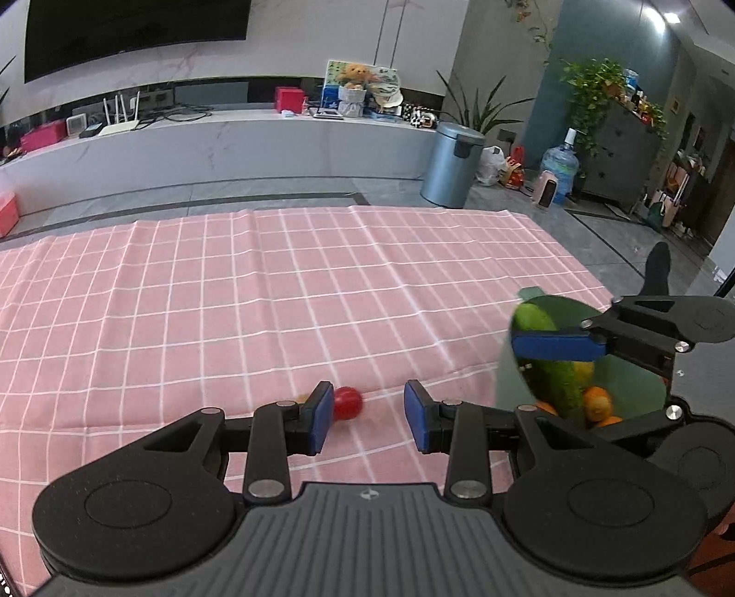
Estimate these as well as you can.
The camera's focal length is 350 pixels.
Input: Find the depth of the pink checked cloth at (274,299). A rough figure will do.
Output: 0.36 m.
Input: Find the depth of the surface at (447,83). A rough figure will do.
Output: 1.68 m.
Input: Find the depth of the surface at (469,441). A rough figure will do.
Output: 0.08 m.
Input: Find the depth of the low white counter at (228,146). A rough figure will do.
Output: 1.35 m.
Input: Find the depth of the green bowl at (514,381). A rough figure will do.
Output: 0.23 m.
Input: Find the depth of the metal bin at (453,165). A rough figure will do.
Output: 1.47 m.
